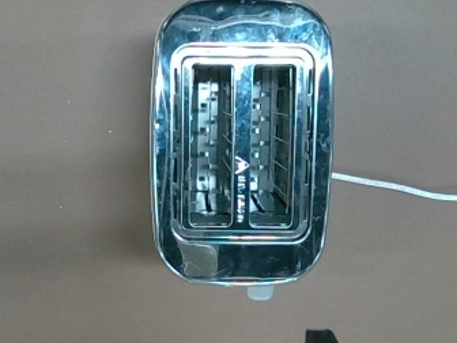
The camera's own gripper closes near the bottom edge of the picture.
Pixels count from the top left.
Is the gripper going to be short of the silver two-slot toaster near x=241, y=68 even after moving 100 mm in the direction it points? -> yes
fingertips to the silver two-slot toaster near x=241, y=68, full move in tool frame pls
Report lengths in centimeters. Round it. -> right by 6 cm, up by 9 cm, forward by 29 cm
